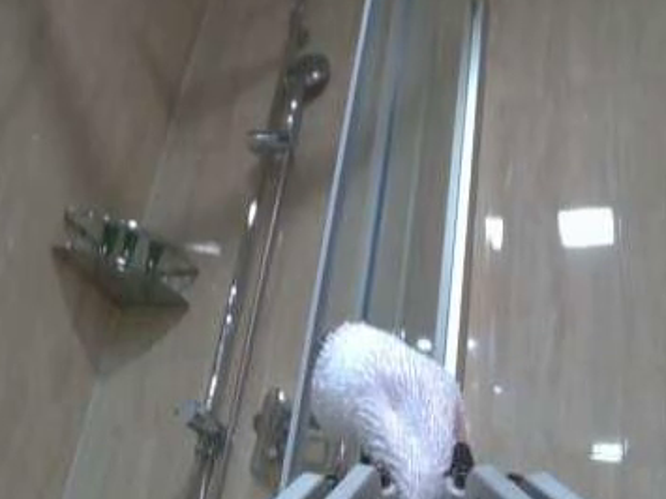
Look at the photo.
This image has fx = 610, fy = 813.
From the lens, the towel located at (x=381, y=396) is about 0.19 m away.
The direct distance between the towel located at (x=381, y=396) and pixel (x=650, y=2) works out to 1.34 m.
Looking at pixel (x=625, y=246) and pixel (x=612, y=4), what sits nearer the lens is pixel (x=625, y=246).
